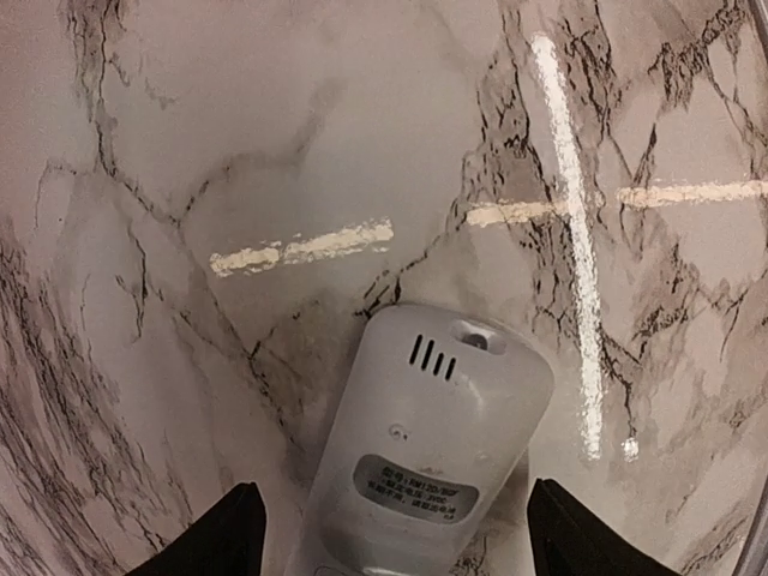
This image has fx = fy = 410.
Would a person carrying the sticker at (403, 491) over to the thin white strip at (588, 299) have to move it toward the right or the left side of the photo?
right

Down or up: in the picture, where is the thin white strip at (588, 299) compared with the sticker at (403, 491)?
up

